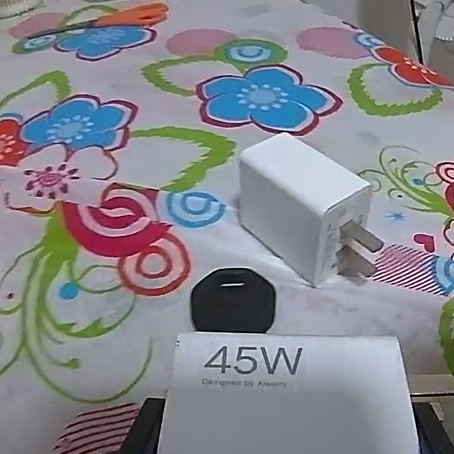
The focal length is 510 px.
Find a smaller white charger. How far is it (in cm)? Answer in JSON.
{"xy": [303, 203], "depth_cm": 16.9}
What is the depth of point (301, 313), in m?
0.18
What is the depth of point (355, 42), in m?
0.34
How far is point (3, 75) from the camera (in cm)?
31.9
